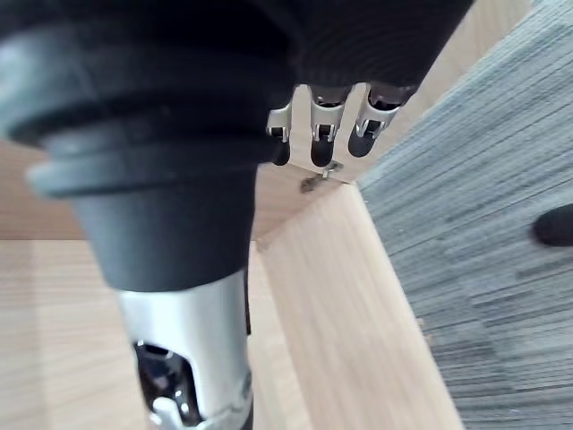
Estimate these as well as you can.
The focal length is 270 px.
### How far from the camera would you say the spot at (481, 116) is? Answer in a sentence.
The camera is 20.9 inches from the spot at (481, 116).

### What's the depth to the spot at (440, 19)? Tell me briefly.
Approximately 2.5 inches.

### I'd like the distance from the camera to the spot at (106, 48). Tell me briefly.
Around 1.5 inches.

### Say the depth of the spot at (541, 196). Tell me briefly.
Roughly 18.3 inches from the viewpoint.

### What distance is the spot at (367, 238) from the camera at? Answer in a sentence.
That's 24.9 inches.

